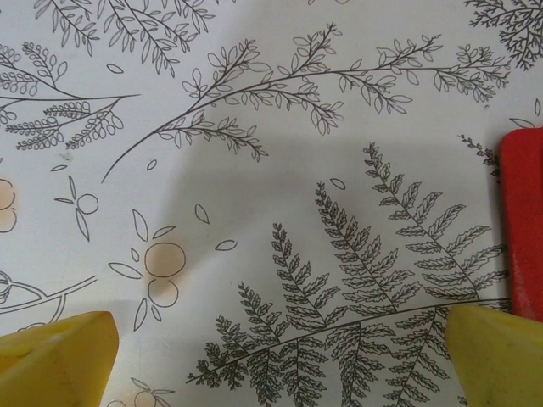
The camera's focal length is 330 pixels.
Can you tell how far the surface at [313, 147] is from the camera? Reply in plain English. The surface at [313, 147] has a depth from the camera of 102 millimetres.
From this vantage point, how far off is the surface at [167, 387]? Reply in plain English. From the lens, the surface at [167, 387] is about 100 millimetres away.
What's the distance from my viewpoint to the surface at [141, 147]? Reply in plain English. The surface at [141, 147] appears at a camera distance of 104 millimetres.
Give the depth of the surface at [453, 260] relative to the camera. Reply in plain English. The distance from the camera to the surface at [453, 260] is 99 millimetres.
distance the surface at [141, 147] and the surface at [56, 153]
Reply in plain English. Taking depth into account, the surface at [141, 147] and the surface at [56, 153] are 28 millimetres apart.
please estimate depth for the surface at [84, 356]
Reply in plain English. The distance from the camera to the surface at [84, 356] comes out to 80 millimetres.
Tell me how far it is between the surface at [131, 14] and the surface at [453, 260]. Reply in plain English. The Euclidean distance from the surface at [131, 14] to the surface at [453, 260] measures 128 millimetres.
